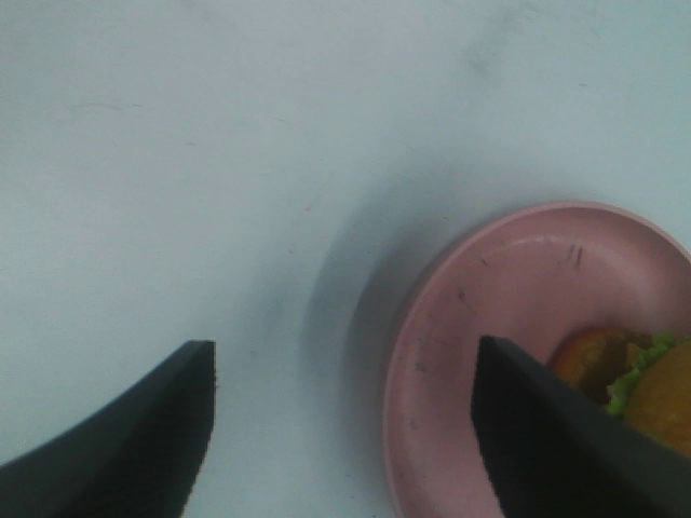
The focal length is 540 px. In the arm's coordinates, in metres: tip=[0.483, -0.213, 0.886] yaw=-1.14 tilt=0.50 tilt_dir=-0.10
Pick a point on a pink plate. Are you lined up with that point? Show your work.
Pink plate: pixel (507, 291)
Where the gripper would land: (263, 324)
Offset right in the image ~ 0.121 m
Offset up in the image ~ 0.015 m
Image right, in the arm's axes = (cos(yaw), sin(yaw)) = (cos(-1.14), sin(-1.14)) = (0.418, -0.909)
Image up, in the arm's axes = (-sin(yaw), cos(yaw)) = (0.909, 0.418)
Move = offset right * image right + offset up * image up = 0.121 * (0.418, -0.909) + 0.015 * (0.909, 0.418) = (0.064, -0.104) m
New position = tip + move = (0.483, -0.213) + (0.064, -0.104) = (0.547, -0.317) m
Distance to move = sqrt(0.064**2 + (-0.104)**2) = 0.122 m
Lined up (within 0.02 m)? 0.122 >= 0.02, so no
